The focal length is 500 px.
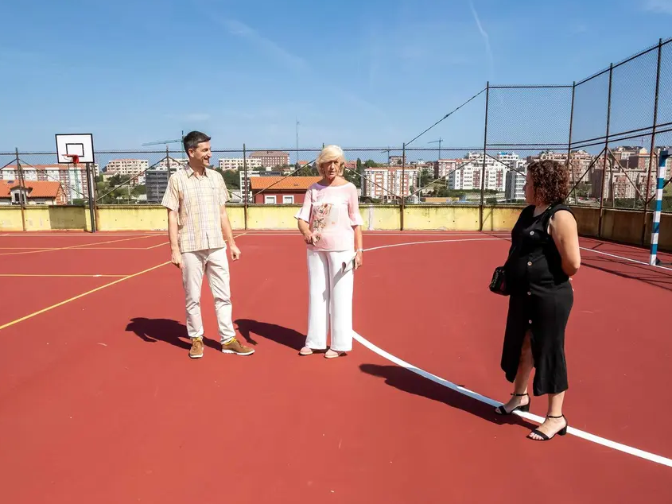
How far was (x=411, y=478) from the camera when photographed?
2.72 meters

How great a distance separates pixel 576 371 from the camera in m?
4.20

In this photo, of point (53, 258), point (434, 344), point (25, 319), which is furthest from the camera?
point (53, 258)

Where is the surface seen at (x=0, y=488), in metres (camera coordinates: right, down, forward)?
(-1.80, 1.28, 2.79)

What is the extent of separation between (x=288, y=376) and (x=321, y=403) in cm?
63

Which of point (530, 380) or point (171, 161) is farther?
point (171, 161)

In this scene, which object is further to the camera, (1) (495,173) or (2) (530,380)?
(1) (495,173)

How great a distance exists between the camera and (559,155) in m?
17.8

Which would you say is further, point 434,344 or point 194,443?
point 434,344

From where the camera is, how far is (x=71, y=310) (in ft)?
21.9

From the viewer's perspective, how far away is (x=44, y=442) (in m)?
3.26

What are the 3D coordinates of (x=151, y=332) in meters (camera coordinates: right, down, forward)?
(-2.02, 0.89, 5.63)

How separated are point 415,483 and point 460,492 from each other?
0.81 feet

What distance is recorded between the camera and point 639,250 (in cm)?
1227

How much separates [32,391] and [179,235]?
5.49 ft

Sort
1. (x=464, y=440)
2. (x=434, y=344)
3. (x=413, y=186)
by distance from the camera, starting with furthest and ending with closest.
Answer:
(x=413, y=186), (x=434, y=344), (x=464, y=440)

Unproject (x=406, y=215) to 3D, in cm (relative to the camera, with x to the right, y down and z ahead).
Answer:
(276, -143, 1914)

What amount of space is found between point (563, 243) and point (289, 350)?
2.95 metres

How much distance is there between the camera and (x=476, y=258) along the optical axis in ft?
36.7

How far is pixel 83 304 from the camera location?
701 cm

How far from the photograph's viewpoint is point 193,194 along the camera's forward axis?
4594 millimetres

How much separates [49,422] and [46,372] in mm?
1109

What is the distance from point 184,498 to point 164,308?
14.5ft
